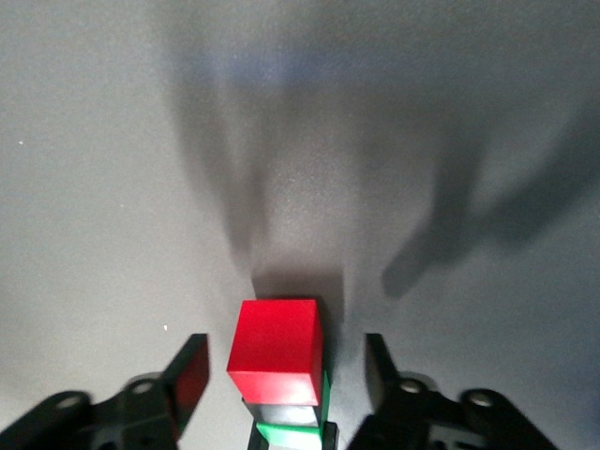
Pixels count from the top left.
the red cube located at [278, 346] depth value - 153 mm
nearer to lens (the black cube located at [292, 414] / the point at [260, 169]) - the point at [260, 169]
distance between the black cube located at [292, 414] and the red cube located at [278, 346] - 43 mm
